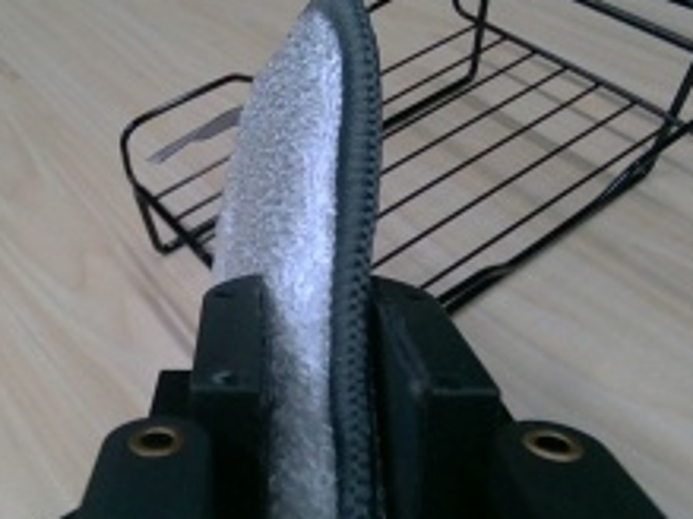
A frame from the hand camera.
Depth-wise, the insole at pixel (295,172) or the rack at pixel (526,106): which comes first? The insole.
the depth at the point at (207,42)? Approx. 0.42 meters.
Can you tell how far the point at (261,137) is from the camera? Approx. 0.13 meters.
Determine whether the point at (492,438) or the point at (359,23) is closer to the camera. The point at (492,438).
Along the viewing direction, how far away is the point at (549,200)? Approx. 0.32 meters.
The point at (514,362) — depth? Approx. 0.27 meters.
Need depth of the point at (289,264) from the camera. Approx. 0.10 meters.
Tell me how far it is between the rack at pixel (526,106) and the insole at pixel (295,172). Approx. 0.28 meters.
